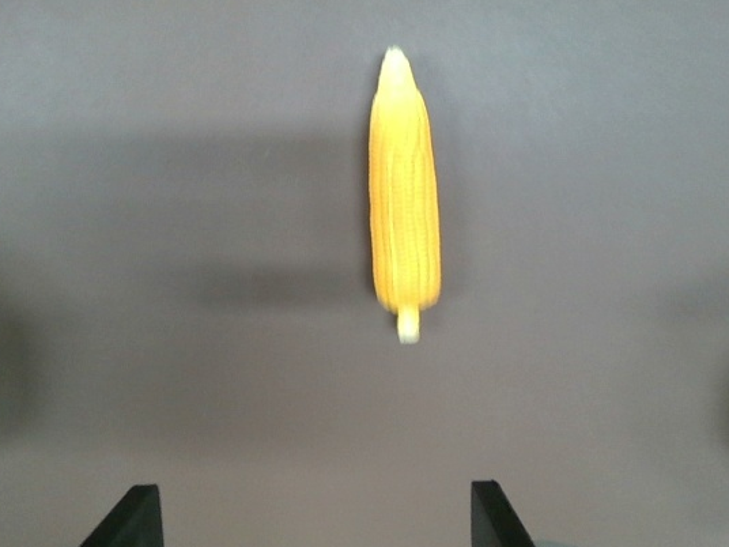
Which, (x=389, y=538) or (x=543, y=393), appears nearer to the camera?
(x=543, y=393)

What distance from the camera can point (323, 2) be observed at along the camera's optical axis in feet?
1.22

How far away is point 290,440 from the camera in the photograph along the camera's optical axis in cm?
47.3

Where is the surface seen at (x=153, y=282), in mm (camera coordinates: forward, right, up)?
(438, -178, -8)

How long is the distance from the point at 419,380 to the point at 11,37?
1.351ft

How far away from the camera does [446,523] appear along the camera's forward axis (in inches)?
19.26

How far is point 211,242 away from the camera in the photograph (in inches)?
16.74

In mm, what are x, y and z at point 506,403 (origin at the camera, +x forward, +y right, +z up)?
(450, 122, -112)

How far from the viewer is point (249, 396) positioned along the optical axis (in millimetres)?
463

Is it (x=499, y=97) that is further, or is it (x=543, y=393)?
(x=543, y=393)

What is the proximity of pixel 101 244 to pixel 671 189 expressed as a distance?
44.7 cm

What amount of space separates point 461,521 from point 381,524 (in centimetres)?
7.6

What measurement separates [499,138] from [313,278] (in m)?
0.18

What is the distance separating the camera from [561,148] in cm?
38.9

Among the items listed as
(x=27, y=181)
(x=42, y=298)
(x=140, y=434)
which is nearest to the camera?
(x=27, y=181)

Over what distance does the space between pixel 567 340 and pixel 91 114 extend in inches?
16.35

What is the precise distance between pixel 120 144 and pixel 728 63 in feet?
1.44

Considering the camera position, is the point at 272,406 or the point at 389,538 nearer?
the point at 272,406

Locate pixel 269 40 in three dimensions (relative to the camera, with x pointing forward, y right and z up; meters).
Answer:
(0.380, -0.068, 0.166)

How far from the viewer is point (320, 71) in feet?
1.26

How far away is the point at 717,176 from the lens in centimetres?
38.7

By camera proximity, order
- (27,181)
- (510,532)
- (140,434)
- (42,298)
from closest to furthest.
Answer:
1. (510,532)
2. (27,181)
3. (42,298)
4. (140,434)

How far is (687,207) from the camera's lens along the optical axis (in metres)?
0.40
